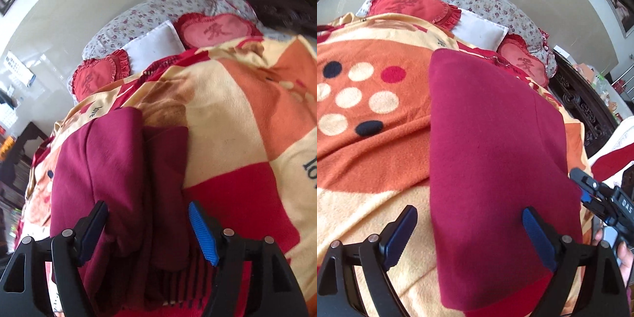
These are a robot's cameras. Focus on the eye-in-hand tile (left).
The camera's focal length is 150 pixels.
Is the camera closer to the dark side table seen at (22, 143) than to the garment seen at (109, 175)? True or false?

false

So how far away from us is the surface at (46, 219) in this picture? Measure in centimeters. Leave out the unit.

27.8

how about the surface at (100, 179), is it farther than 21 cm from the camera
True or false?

false

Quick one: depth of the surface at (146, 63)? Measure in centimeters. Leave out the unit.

57.3

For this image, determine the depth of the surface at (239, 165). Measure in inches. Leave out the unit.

5.4

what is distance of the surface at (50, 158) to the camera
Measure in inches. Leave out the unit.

15.2

